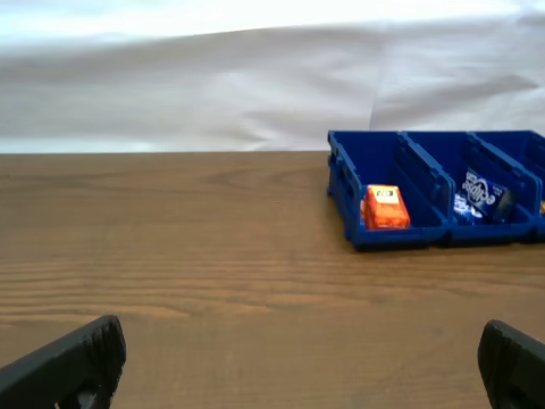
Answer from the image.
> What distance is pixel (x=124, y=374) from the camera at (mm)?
278 mm
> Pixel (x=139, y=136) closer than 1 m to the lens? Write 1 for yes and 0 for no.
1
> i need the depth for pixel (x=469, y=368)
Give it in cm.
27.8 cm
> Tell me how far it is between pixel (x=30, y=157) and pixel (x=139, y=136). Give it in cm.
17.2 cm
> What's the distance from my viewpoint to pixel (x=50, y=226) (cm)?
43.8 cm
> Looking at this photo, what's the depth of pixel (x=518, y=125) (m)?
0.600 m
